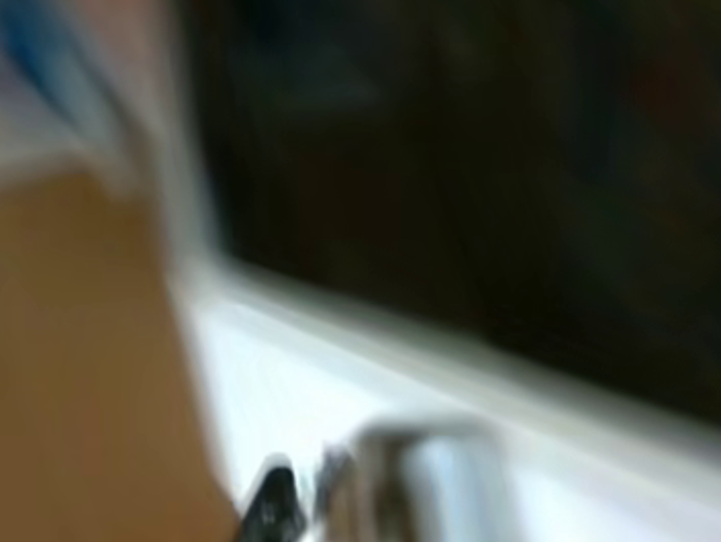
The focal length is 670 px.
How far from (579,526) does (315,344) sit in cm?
32.5

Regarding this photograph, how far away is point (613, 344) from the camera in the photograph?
0.442 m

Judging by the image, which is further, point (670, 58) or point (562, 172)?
point (562, 172)

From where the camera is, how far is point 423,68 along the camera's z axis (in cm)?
49.7

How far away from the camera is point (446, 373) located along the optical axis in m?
0.569

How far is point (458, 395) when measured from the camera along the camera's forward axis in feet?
1.842

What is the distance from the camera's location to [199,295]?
0.840m

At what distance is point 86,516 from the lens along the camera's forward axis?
84.0 centimetres

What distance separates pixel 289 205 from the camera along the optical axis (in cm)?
64.8

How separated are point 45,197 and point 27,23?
19.5cm

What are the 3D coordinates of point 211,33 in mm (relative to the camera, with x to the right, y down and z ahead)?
(-152, -241, 663)

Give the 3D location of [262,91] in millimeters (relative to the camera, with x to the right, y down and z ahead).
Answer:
(-95, -172, 631)

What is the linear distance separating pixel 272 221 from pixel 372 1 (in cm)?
24.5

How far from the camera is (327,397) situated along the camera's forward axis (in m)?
0.719

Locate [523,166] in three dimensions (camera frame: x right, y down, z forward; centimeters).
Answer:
(10.8, -7.0, 45.9)

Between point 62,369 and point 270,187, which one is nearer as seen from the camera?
point 270,187

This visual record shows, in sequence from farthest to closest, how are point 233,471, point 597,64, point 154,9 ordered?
1. point 233,471
2. point 154,9
3. point 597,64

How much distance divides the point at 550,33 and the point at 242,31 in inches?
12.64

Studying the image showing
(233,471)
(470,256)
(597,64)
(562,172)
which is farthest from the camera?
(233,471)

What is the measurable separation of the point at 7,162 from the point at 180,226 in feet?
0.669

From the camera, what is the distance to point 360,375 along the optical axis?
669 millimetres

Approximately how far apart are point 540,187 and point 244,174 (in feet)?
1.108

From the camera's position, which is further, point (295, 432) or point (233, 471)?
point (233, 471)
